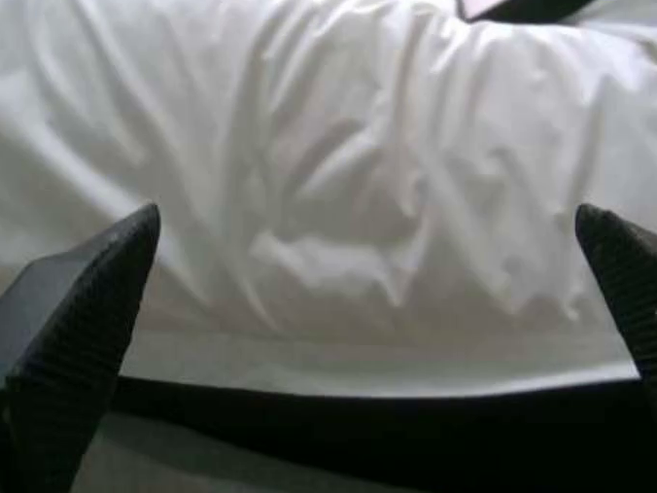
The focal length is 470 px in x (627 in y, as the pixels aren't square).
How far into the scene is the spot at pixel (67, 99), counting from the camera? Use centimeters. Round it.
37 cm

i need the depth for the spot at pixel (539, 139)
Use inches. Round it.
14 in

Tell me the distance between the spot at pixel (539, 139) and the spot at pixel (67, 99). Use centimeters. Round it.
37 cm

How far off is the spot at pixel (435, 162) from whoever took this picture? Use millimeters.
363 mm

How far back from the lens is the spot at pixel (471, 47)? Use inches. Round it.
15 in

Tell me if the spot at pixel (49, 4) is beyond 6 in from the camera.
yes

